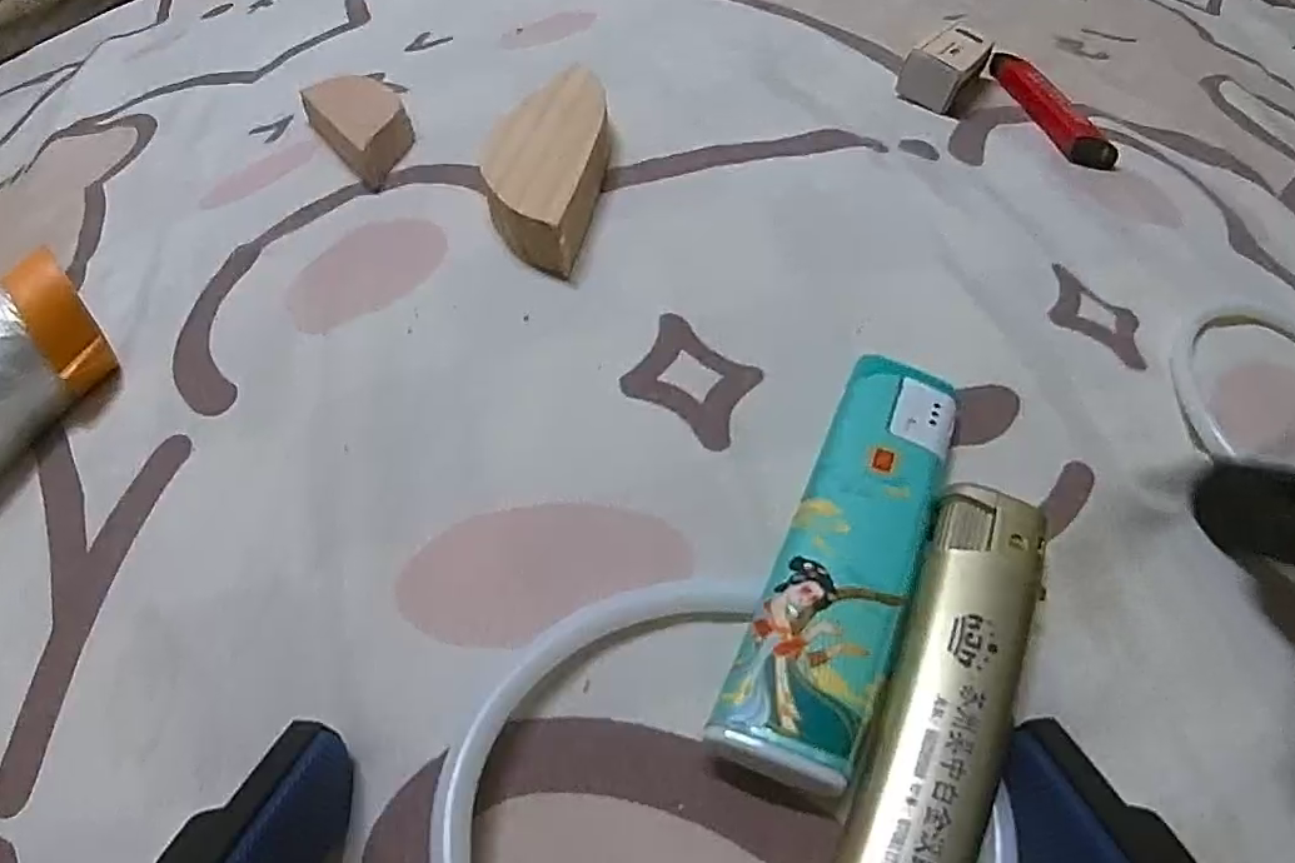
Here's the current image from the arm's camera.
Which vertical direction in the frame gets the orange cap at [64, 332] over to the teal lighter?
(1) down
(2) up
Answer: 1
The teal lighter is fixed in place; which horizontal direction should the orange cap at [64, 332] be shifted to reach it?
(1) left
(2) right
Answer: 2
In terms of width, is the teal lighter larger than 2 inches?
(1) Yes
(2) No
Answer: 2
